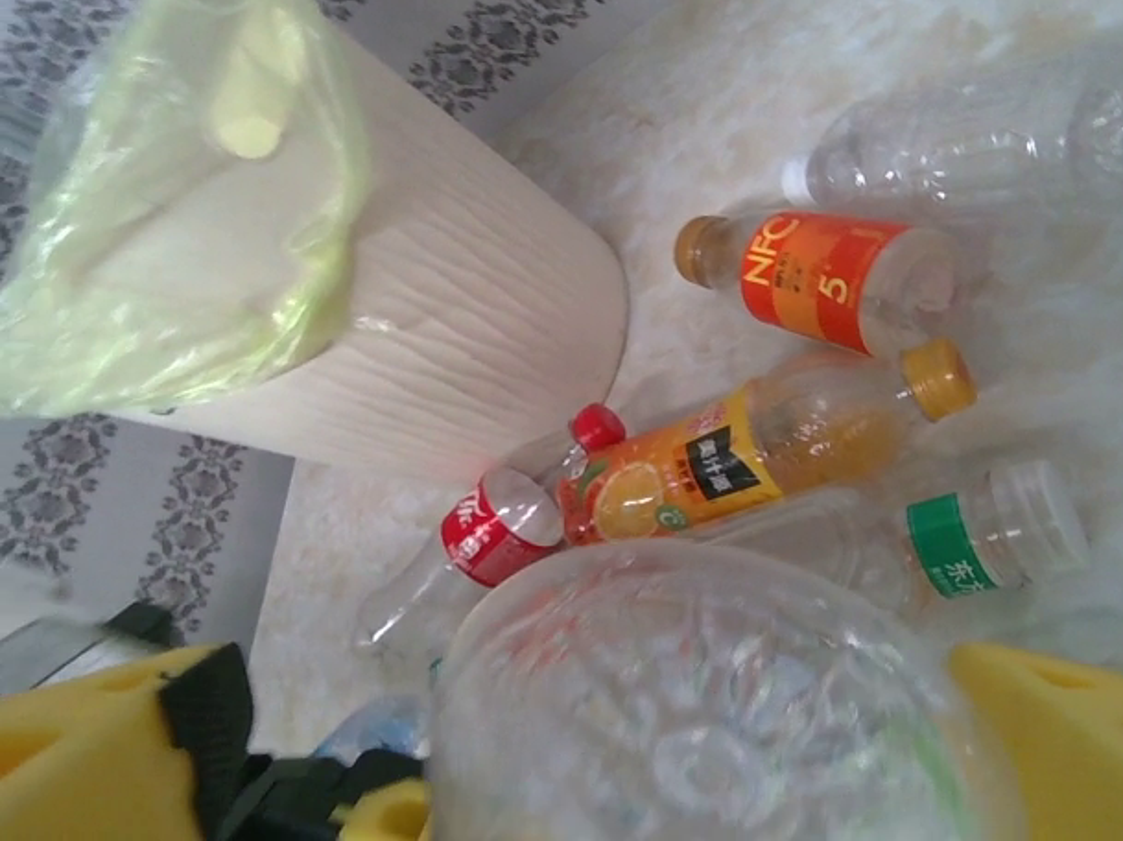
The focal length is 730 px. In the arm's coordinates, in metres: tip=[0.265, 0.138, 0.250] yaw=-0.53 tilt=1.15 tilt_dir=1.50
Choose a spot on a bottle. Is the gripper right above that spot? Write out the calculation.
Bottle: pixel (867, 286)
Spot straight below the gripper: (1092, 753)
Error right in the picture ≈ -0.013 m
Error up in the picture ≈ 0.169 m
Picture right, in the arm's axes = (cos(yaw), sin(yaw)) = (cos(-0.53), sin(-0.53)) = (0.863, -0.506)
Picture up, in the arm's axes = (-sin(yaw), cos(yaw)) = (0.506, 0.863)
Move = error right · picture right + error up · picture up = -0.013 · (0.863, -0.506) + 0.169 · (0.506, 0.863) = (0.074, 0.152) m
Target = tip + move = (0.265, 0.138) + (0.074, 0.152) = (0.339, 0.290) m
Distance to move = √(0.074² + 0.152²) = 0.169 m
Lined up (within 0.02 m)? 0.169 ≥ 0.02, so no
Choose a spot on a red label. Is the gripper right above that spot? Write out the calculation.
Red label: pixel (485, 550)
Spot straight below the gripper: (1092, 753)
Error right in the picture ≈ -0.265 m
Error up in the picture ≈ 0.120 m
Picture right, in the arm's axes = (cos(yaw), sin(yaw)) = (cos(-0.53), sin(-0.53)) = (0.863, -0.506)
Picture up, in the arm's axes = (-sin(yaw), cos(yaw)) = (0.506, 0.863)
Move = error right · picture right + error up · picture up = -0.265 · (0.863, -0.506) + 0.120 · (0.506, 0.863) = (-0.168, 0.238) m
Target = tip + move = (0.265, 0.138) + (-0.168, 0.238) = (0.097, 0.376) m
Distance to move = √((-0.168)² + 0.238²) = 0.291 m
Lined up (within 0.02 m)? 0.291 ≥ 0.02, so no
